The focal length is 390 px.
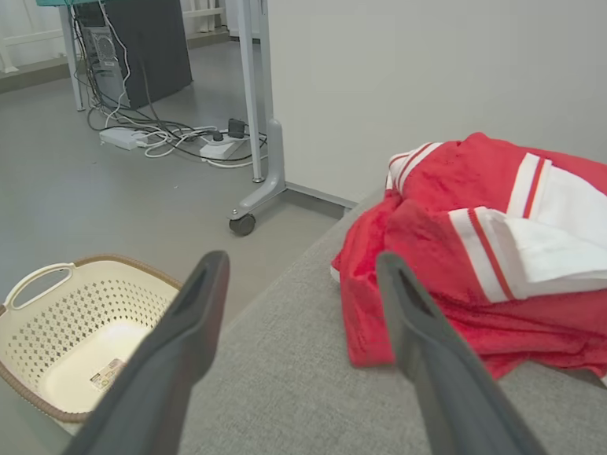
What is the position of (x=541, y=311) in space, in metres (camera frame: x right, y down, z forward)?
(0.128, 0.045, 0.201)

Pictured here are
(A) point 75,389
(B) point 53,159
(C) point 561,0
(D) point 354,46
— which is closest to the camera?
(C) point 561,0

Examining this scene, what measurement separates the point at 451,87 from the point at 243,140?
3.087 feet

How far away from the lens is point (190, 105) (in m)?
1.949

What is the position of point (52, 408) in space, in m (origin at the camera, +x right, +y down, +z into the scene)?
(-0.302, 0.218, 0.458)

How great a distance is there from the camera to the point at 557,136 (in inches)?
25.32

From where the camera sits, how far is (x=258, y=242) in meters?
0.993

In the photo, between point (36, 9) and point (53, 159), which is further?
point (36, 9)

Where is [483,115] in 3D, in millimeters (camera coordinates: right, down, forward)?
(331, -206, 698)

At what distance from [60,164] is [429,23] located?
4.572 ft

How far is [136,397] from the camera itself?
65 mm

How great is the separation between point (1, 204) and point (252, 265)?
93.9 cm

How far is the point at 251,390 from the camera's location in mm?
233

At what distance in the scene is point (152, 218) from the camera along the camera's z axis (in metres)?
1.114

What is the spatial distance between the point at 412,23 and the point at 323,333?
2.113ft

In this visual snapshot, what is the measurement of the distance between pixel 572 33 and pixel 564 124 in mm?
141

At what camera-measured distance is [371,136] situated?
2.821 feet

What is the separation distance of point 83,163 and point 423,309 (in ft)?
5.398

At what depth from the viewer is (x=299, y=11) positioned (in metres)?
0.807

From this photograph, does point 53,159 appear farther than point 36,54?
No

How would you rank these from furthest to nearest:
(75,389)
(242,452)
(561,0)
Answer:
1. (75,389)
2. (561,0)
3. (242,452)

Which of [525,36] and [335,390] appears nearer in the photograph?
[335,390]

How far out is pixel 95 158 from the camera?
1.496 m
